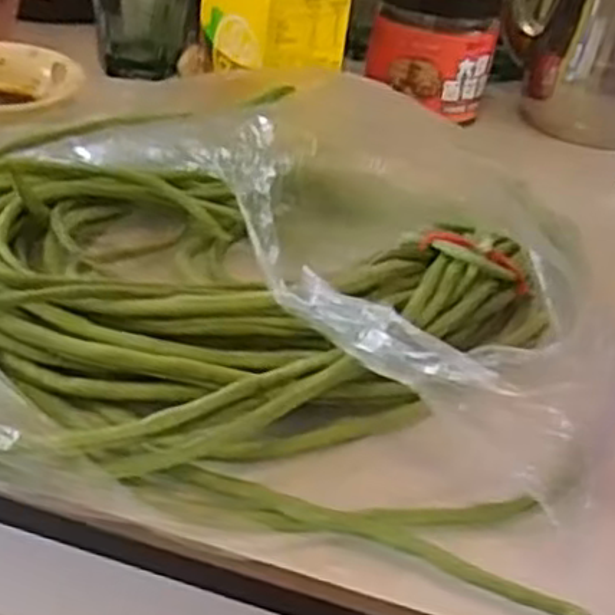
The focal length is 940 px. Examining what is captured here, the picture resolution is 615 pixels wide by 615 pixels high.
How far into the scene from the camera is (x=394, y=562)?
1.027ft

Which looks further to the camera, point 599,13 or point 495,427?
point 599,13

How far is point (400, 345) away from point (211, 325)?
8.4 centimetres

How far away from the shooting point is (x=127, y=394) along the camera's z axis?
362mm

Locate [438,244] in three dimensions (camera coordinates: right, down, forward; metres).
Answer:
(0.061, -0.029, 0.447)

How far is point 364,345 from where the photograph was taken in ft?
1.115

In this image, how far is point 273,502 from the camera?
0.328 m

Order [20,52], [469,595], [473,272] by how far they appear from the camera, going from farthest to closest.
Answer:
[20,52] → [473,272] → [469,595]

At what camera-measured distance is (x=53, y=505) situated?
0.318 metres

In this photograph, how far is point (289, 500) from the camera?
1.078 feet

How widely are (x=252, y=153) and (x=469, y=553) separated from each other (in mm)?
181

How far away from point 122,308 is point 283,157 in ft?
0.286

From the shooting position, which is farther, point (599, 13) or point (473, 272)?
point (599, 13)

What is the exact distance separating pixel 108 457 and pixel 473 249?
200 mm

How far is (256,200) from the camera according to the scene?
38.4 centimetres

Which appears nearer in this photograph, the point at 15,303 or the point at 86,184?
the point at 15,303

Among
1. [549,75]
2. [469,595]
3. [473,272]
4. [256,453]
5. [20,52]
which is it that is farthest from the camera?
[549,75]

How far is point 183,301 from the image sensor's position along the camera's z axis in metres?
0.374

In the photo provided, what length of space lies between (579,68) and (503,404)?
418 millimetres

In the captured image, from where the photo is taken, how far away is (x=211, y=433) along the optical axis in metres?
0.335

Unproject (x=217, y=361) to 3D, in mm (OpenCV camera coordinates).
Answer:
(-35, 21, 359)

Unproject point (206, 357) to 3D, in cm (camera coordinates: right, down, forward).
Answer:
(-3.9, 1.9, 36.0)

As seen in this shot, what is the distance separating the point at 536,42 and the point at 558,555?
449 millimetres
